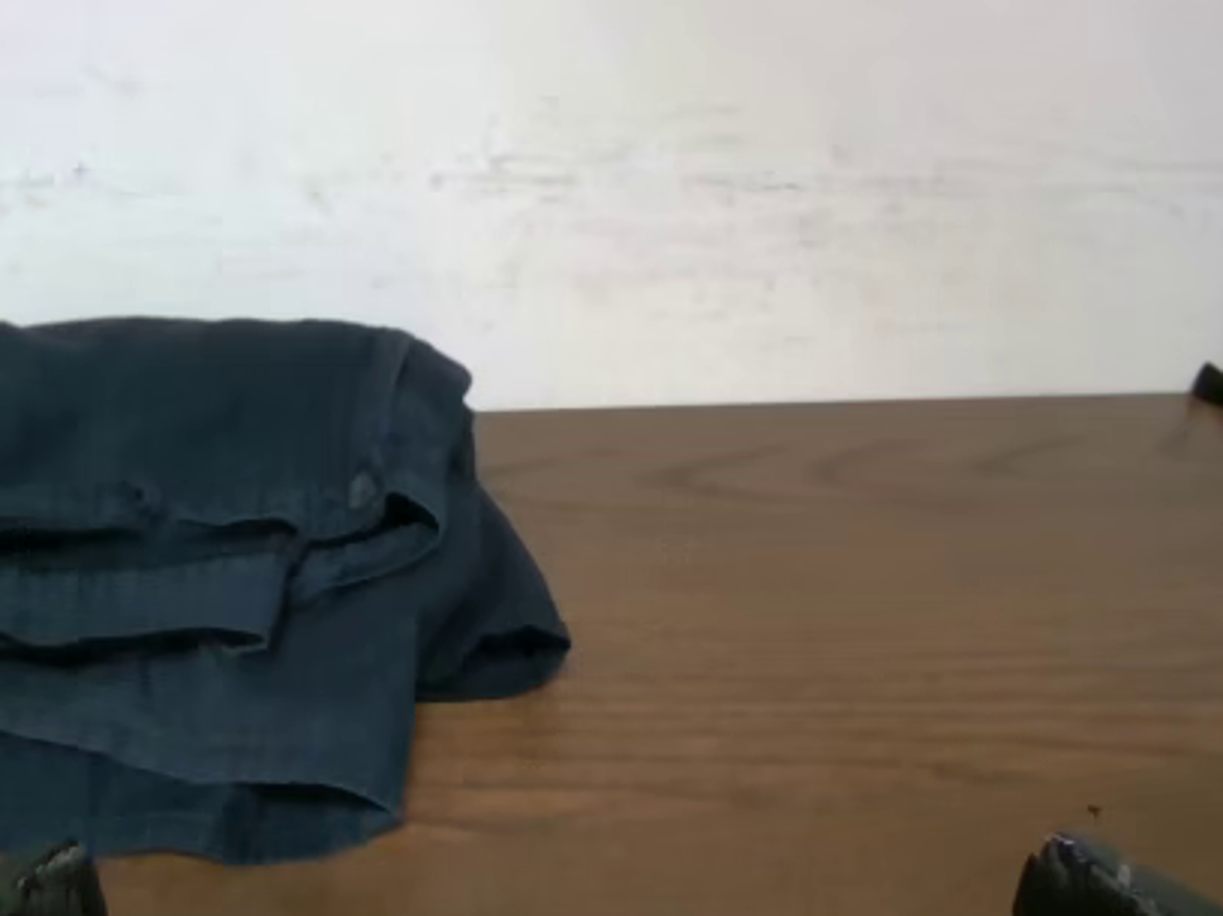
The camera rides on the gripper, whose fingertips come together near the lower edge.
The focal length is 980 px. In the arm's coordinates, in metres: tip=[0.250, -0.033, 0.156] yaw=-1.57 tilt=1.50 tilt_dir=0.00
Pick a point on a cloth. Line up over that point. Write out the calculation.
Cloth: at (133, 560)
Spot straight below the gripper: below the picture
Offset right in the picture ≈ -0.156 m
Offset up in the picture ≈ 0.245 m
Picture right, in the arm's axes = (cos(yaw), sin(yaw)) = (cos(-1.57), sin(-1.57)) = (0.001, -1.000)
Picture up, in the arm's axes = (-sin(yaw), cos(yaw)) = (1.000, 0.001)
Move = offset right * picture right + offset up * picture up = -0.156 * (0.001, -1.000) + 0.245 * (1.000, 0.001) = (0.245, 0.156) m
Target = tip + move = (0.250, -0.033) + (0.245, 0.156) = (0.495, 0.123) m
Length of the move = sqrt(0.245^2 + 0.156^2) = 0.290 m
Lined up before moving (within 0.02 m)? 0.290 >= 0.02, so no
